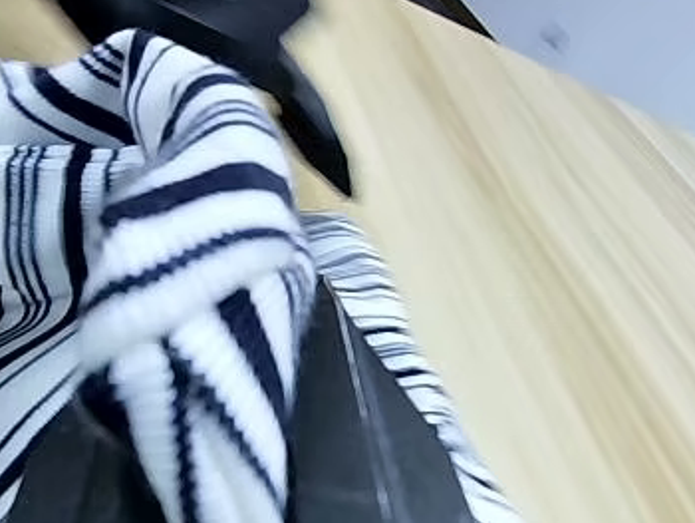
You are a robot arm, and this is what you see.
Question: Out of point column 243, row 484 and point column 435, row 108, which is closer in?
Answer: That would be point column 243, row 484.

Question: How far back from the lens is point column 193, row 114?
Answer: Estimated at 8.0cm.

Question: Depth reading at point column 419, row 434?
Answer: The camera is 6.7cm from point column 419, row 434.

